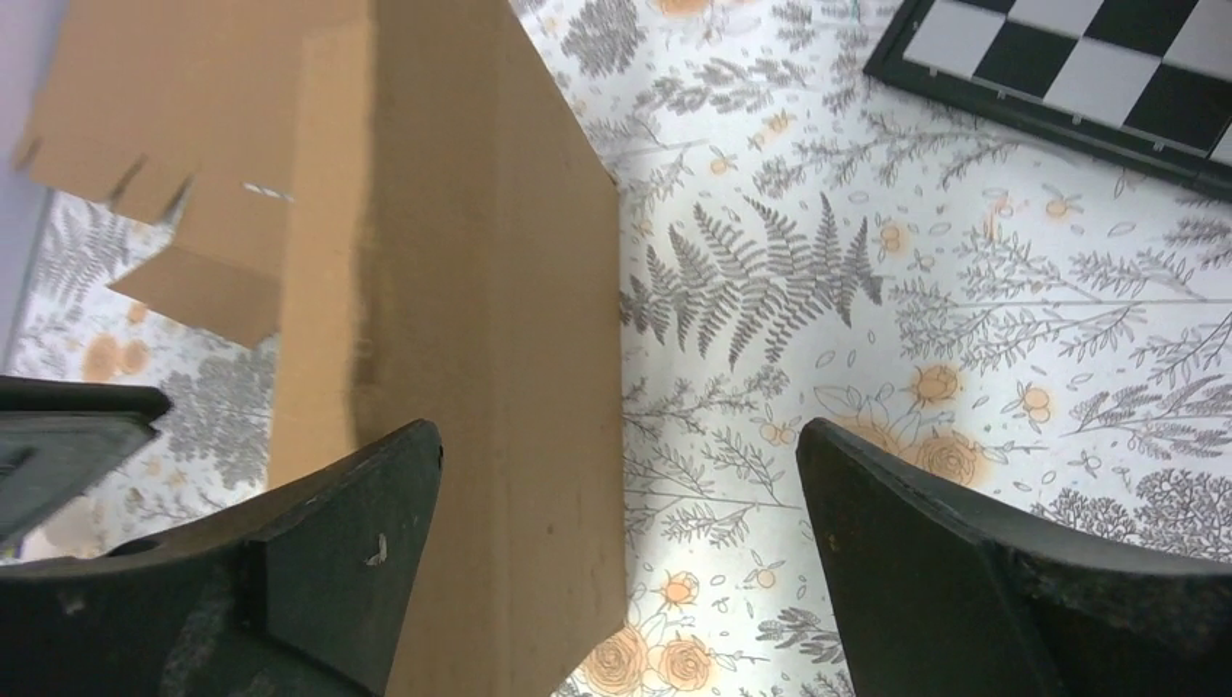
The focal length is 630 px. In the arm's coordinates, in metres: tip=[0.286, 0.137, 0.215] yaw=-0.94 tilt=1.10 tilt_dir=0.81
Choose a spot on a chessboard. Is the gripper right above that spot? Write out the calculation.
Chessboard: pixel (1101, 73)
Where the gripper would land: (752, 458)
Error right in the picture ≈ 0.178 m
Error up in the picture ≈ 0.177 m
Picture right, in the arm's axes = (cos(yaw), sin(yaw)) = (cos(-0.94), sin(-0.94)) = (0.590, -0.808)
Picture up, in the arm's axes = (-sin(yaw), cos(yaw)) = (0.808, 0.590)
Move = error right × picture right + error up × picture up = 0.178 × (0.590, -0.808) + 0.177 × (0.808, 0.590) = (0.248, -0.039) m
Goal = tip + move = (0.286, 0.137) + (0.248, -0.039) = (0.534, 0.098) m
Length of the move = √(0.248² + (-0.039)²) = 0.251 m
Lined up (within 0.02 m)? 0.251 ≥ 0.02, so no
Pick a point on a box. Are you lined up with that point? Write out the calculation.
Box: pixel (424, 254)
Where the gripper would land: (752, 458)
Error right in the picture ≈ -0.068 m
Error up in the picture ≈ 0.057 m
Picture right, in the arm's axes = (cos(yaw), sin(yaw)) = (cos(-0.94), sin(-0.94)) = (0.590, -0.808)
Picture up, in the arm's axes = (-sin(yaw), cos(yaw)) = (0.808, 0.590)
Move = error right × picture right + error up × picture up = -0.068 × (0.590, -0.808) + 0.057 × (0.808, 0.590) = (0.006, 0.089) m
Goal = tip + move = (0.286, 0.137) + (0.006, 0.089) = (0.292, 0.226) m
Length of the move = √(0.006² + 0.089²) = 0.089 m
Lined up (within 0.02 m)? 0.089 ≥ 0.02, so no
